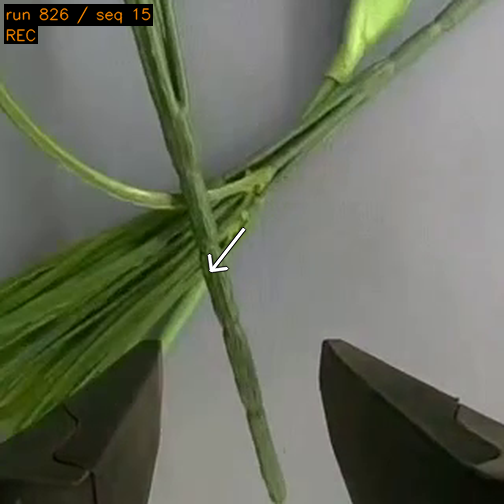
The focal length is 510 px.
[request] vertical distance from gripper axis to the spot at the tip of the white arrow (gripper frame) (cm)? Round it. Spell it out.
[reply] up: one centimetre
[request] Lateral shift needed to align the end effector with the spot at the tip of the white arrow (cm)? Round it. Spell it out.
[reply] left: one centimetre
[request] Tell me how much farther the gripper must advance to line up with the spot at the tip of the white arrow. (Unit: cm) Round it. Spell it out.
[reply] three centimetres
